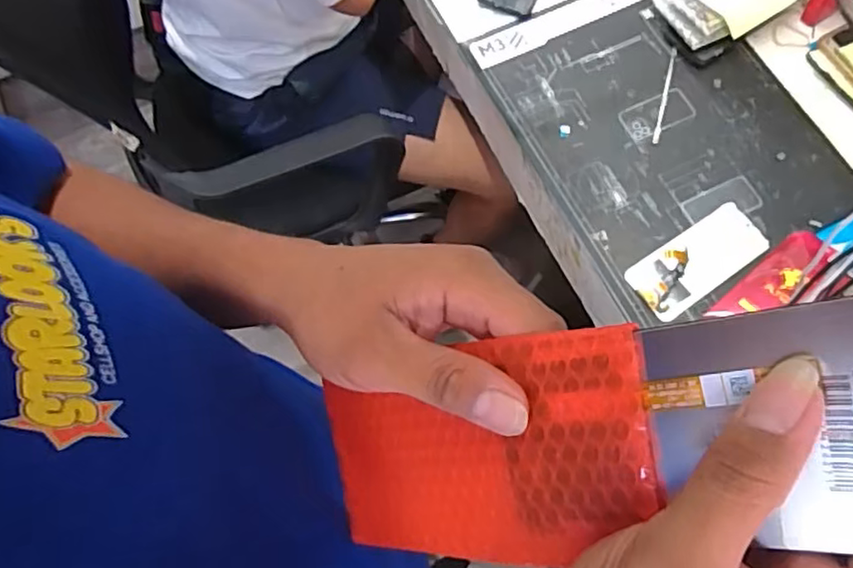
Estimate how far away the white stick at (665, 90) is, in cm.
79.1
